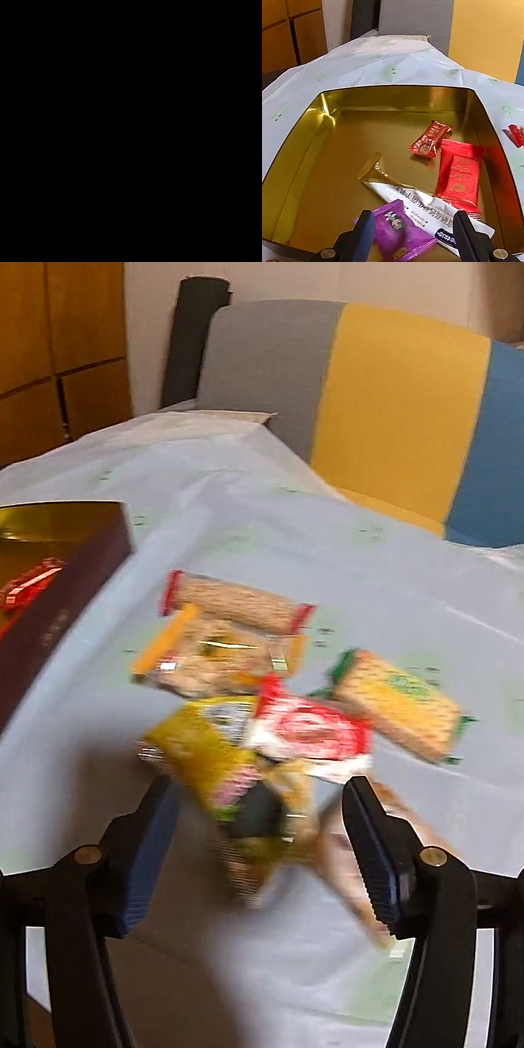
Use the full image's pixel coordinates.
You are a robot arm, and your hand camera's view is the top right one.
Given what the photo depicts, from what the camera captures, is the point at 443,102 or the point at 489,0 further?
the point at 489,0

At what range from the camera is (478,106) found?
290 millimetres

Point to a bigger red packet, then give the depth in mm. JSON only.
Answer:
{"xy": [460, 175], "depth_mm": 225}

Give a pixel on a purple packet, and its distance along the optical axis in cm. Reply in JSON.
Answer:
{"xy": [397, 230], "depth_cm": 16.9}

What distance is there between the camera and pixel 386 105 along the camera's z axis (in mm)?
365

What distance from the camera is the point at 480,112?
284mm

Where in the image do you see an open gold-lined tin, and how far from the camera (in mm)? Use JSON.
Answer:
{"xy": [287, 167], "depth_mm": 248}

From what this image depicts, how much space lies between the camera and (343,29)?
1.325 m

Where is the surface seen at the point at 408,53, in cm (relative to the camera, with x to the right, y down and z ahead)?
(4.1, -22.6, 55.1)

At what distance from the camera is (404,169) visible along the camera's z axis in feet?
0.859

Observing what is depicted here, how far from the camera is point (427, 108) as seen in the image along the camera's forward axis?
357 mm

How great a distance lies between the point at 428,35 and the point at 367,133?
820mm

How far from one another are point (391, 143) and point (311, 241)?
17.9 cm

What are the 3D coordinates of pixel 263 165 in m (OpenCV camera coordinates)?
(-0.223, 0.050, 0.286)

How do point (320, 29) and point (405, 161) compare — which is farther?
point (320, 29)

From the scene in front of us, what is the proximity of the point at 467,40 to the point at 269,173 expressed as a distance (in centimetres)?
100.4

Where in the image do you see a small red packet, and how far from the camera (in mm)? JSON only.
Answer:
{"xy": [429, 139], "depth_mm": 272}

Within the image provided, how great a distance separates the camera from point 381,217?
18.0 centimetres

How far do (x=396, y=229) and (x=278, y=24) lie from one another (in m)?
1.163

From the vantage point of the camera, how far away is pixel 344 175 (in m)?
0.263
